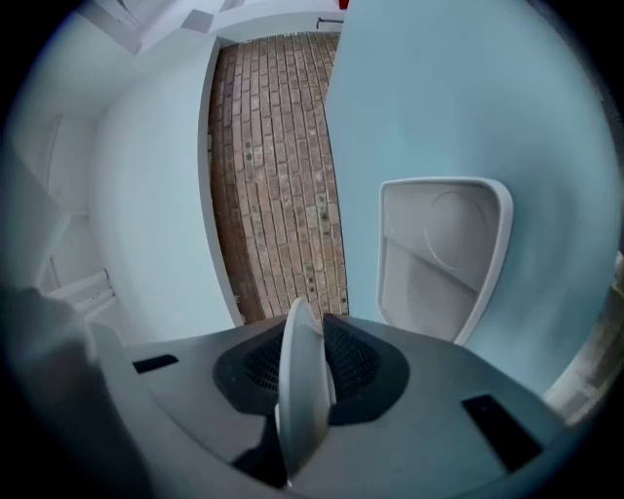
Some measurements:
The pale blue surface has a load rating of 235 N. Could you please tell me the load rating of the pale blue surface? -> The pale blue surface has a load rating of 235 N.
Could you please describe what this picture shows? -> A fisheye view shows a gripper with a thin, pale object between its dark pads, near a pale blue surface and an area of brick.
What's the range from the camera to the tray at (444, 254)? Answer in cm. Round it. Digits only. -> 15
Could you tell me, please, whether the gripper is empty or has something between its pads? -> The gripper has something between its pads.
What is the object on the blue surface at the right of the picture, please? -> A white tray
